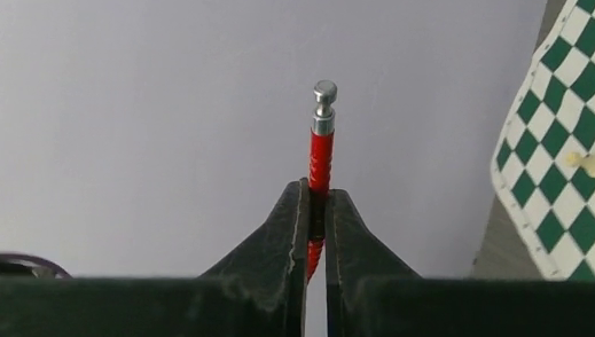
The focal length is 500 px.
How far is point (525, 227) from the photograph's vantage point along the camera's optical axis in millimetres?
564

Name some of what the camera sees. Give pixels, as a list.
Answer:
- metal pin (323, 95)

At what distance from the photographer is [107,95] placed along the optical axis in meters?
0.635

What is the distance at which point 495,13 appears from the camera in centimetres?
67.0

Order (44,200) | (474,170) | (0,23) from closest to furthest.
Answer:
1. (0,23)
2. (44,200)
3. (474,170)

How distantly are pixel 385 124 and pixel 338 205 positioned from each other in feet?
1.888

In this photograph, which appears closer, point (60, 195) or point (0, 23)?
point (0, 23)

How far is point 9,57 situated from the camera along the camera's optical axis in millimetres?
613

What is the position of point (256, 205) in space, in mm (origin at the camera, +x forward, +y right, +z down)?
(686, -55, 50)

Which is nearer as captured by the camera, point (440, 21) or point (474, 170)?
point (440, 21)

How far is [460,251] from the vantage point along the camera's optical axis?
0.739m

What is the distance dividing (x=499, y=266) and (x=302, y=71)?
353 millimetres

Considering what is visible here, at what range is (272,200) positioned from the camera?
0.687 metres

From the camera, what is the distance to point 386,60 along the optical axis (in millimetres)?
666

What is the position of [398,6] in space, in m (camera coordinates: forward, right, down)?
(0.652, 0.137, -0.220)

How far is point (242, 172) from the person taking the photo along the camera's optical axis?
67.5cm

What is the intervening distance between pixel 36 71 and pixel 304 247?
62.6cm

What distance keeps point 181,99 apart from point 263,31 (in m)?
0.137
